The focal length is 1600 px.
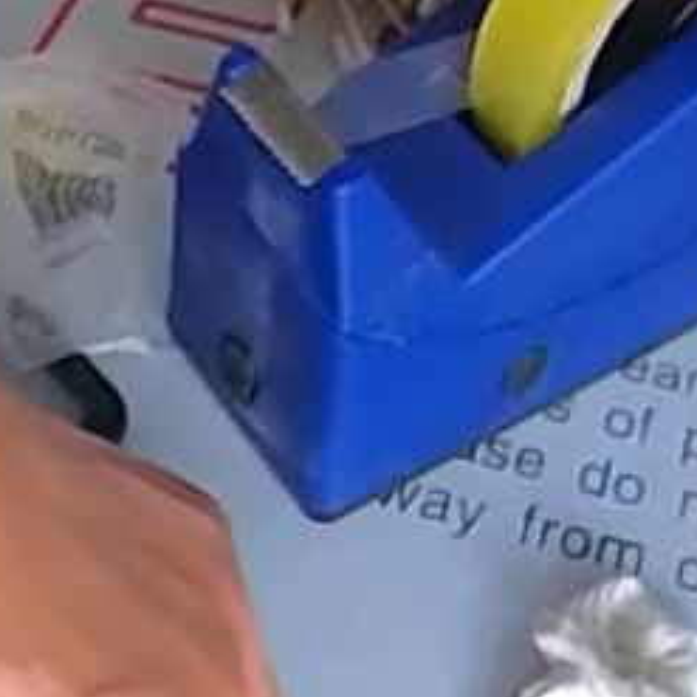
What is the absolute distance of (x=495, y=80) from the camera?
336 millimetres

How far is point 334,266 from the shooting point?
314 millimetres

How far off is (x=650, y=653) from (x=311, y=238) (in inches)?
4.58

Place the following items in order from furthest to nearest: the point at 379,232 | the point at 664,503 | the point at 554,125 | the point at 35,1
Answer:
the point at 35,1 → the point at 664,503 → the point at 554,125 → the point at 379,232

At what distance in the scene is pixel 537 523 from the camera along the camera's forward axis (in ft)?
1.229

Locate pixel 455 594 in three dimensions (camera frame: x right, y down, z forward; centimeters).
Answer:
(2.4, 5.5, 36.3)

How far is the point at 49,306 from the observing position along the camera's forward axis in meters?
0.384

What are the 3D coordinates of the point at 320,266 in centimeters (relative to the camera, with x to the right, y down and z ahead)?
(-0.6, -1.6, 31.8)

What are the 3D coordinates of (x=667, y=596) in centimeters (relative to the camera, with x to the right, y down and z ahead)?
(7.2, 5.6, 36.3)

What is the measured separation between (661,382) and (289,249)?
12.2 centimetres

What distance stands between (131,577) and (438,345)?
0.104 m

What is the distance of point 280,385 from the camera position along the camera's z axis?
1.145 ft

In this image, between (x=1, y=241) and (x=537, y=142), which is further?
(x=1, y=241)

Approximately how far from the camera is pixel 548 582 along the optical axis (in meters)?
0.363

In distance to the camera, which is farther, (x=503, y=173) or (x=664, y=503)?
(x=664, y=503)

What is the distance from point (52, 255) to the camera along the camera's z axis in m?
0.385

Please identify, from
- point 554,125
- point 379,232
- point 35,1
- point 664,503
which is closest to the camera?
point 379,232

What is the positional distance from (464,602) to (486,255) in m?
0.080

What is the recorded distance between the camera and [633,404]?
0.398 m

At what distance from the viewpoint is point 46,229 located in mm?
386

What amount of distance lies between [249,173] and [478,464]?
10.0 centimetres

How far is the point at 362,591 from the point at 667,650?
6.9 cm
